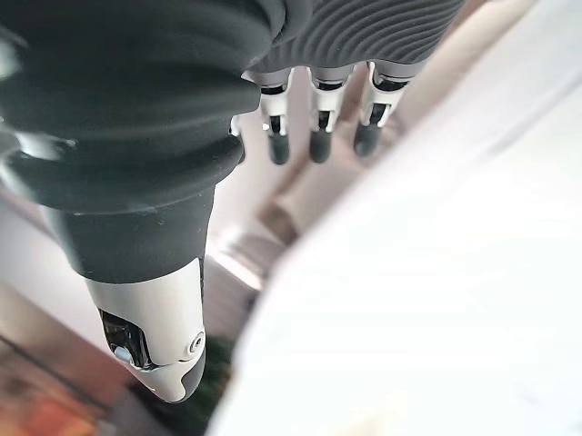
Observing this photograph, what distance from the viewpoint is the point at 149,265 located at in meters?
0.07

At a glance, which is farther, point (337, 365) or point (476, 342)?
point (337, 365)

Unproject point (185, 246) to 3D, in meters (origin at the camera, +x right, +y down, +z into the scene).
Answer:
(-0.022, 0.004, 0.070)

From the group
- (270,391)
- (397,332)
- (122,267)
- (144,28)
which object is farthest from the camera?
(270,391)

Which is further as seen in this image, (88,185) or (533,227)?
(533,227)

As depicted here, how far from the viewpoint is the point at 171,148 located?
0.06 metres

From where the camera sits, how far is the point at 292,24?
66mm

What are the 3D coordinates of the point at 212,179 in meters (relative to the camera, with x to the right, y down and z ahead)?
(-0.014, -0.012, 0.064)

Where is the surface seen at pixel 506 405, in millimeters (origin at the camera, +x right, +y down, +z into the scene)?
(215, 164, 267)

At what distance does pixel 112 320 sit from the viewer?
0.244 ft

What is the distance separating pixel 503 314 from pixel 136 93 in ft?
1.36

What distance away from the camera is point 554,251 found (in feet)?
1.08

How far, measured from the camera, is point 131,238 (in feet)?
0.20

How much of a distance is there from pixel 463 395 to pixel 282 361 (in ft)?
1.34

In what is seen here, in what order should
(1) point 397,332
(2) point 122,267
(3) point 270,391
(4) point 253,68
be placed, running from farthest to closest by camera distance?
1. (3) point 270,391
2. (1) point 397,332
3. (4) point 253,68
4. (2) point 122,267

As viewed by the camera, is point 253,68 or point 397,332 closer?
point 253,68

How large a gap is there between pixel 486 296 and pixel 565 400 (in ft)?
0.46

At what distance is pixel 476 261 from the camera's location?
0.41m

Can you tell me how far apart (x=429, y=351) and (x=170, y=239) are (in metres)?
0.40

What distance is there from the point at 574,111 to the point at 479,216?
0.22 m

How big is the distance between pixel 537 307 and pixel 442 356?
0.11 metres

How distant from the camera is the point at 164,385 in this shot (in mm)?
98

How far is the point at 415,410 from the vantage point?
0.33 metres
